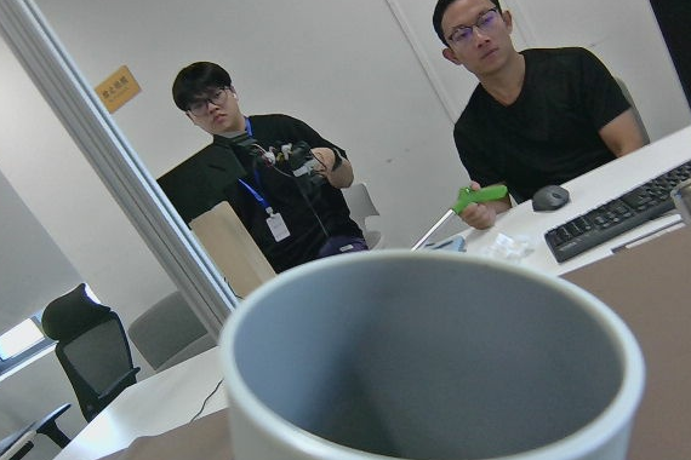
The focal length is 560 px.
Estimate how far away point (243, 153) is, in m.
1.489
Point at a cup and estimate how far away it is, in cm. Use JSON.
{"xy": [420, 392], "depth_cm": 15.9}
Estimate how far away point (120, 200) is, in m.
0.823
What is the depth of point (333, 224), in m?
1.898
